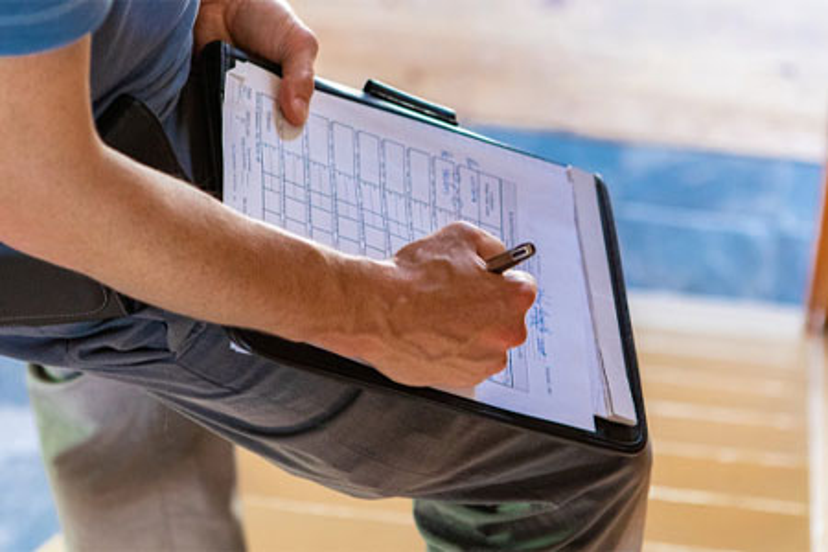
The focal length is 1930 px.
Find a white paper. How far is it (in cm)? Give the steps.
Location: (411, 203)
Edges: (227, 85), (591, 335)
Apparent size = √((591 - 227)² + (335 - 85)²) = 442 px
Actual size ≈ 27.9 cm
Distance from the camera = focal length × actual size / apparent size = 1930 × 27.9 / 442 = 121.8 cm
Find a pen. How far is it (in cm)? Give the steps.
Location: (510, 258)
Edges: (486, 269), (534, 247)
Apparent size = √((534 - 486)² + (269 - 247)²) = 53 px
Actual size ≈ 3.1 cm
Distance from the camera = focal length × actual size / apparent size = 1930 × 3.1 / 53 = 112.9 cm
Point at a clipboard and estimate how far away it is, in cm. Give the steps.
Location: (372, 378)
Edges: (199, 61), (644, 425)
Apparent size = √((644 - 199)² + (425 - 61)²) = 575 px
Actual size ≈ 35.4 cm
Distance from the camera = focal length × actual size / apparent size = 1930 × 35.4 / 575 = 118.8 cm
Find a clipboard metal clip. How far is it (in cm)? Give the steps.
Location: (411, 102)
Edges: (365, 85), (457, 120)
Apparent size = √((457 - 365)² + (120 - 85)²) = 98 px
Actual size ≈ 6.6 cm
Distance from the camera = focal length × actual size / apparent size = 1930 × 6.6 / 98 = 130.0 cm
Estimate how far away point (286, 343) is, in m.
1.12
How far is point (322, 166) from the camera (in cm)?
121.0
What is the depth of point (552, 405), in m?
1.16
